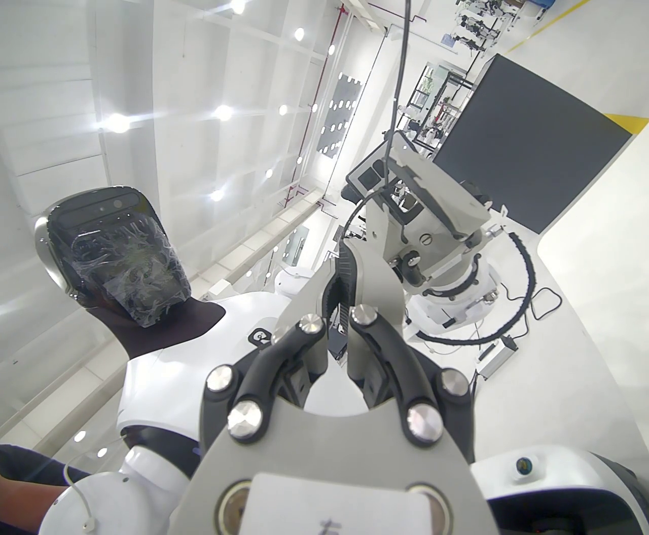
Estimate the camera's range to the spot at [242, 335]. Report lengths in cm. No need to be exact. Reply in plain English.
Approximately 36 centimetres.

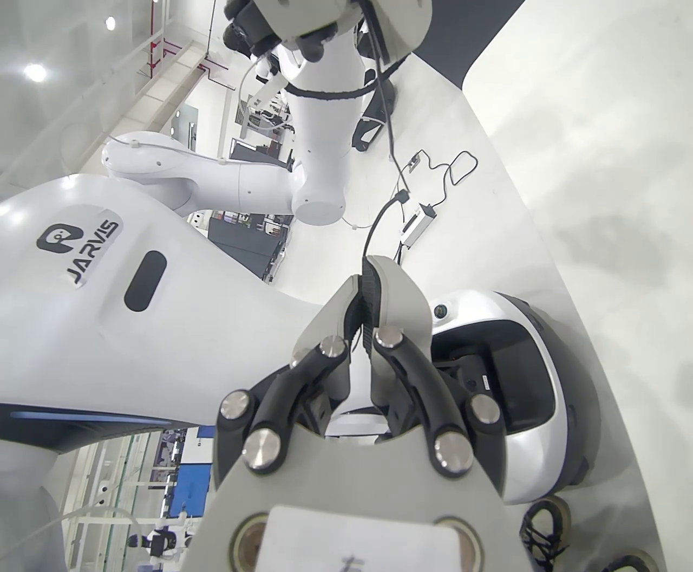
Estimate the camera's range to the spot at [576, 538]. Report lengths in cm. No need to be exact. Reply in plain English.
Approximately 59 centimetres.

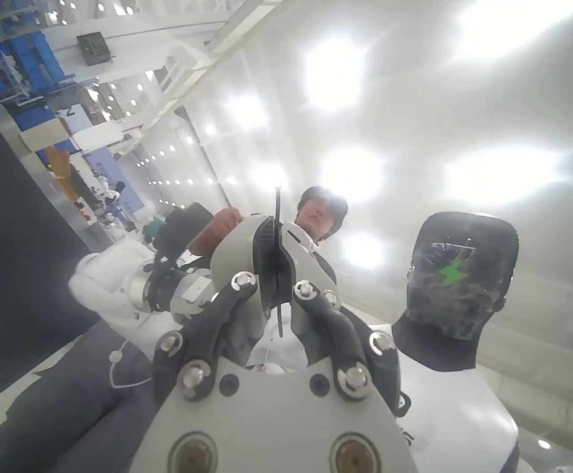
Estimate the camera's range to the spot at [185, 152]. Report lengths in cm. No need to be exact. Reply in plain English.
Approximately 647 centimetres.

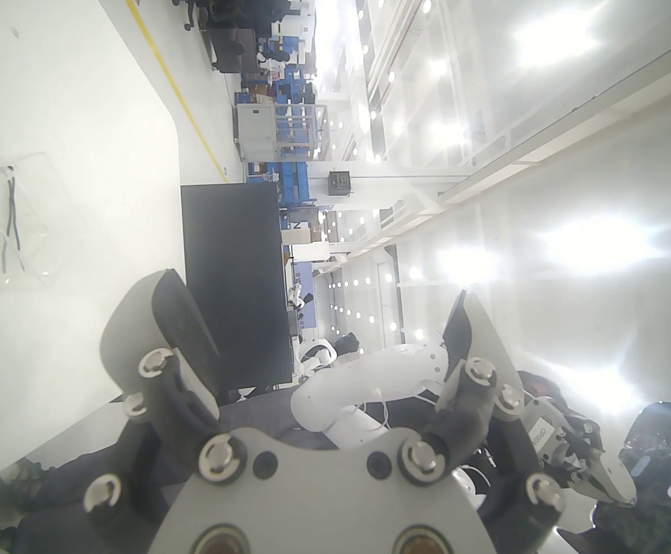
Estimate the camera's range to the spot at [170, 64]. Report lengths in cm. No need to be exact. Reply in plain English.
Approximately 223 centimetres.

